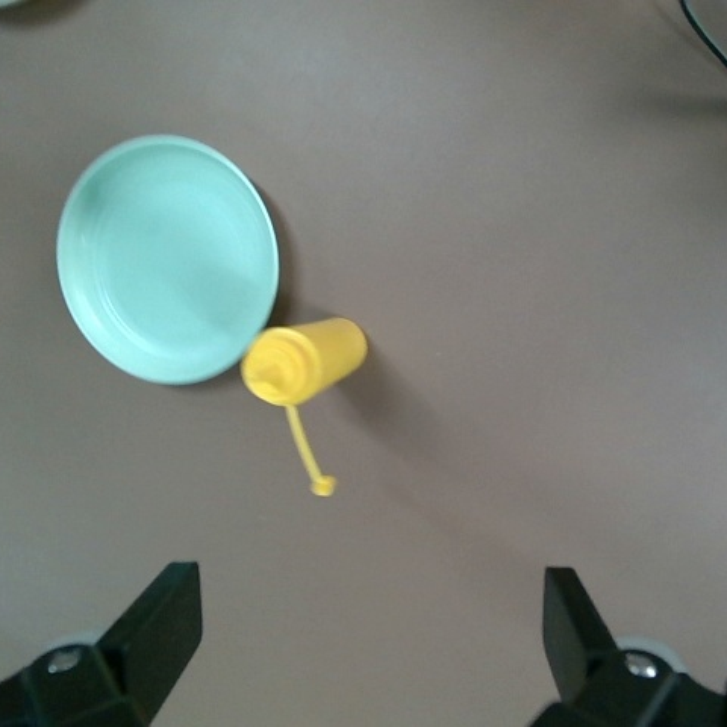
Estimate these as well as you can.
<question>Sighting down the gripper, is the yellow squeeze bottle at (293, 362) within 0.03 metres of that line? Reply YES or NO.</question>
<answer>NO.</answer>
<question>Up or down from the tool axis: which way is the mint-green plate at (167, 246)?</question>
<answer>Up.</answer>
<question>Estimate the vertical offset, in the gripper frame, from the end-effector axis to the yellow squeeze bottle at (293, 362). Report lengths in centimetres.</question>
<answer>4.0 centimetres up.</answer>
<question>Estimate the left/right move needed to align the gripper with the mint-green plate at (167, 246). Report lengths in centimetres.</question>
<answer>19.8 centimetres to the left.</answer>
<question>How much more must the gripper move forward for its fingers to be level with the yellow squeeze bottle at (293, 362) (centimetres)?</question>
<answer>18.7 centimetres.</answer>
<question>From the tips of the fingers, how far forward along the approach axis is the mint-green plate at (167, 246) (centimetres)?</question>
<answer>35.2 centimetres.</answer>
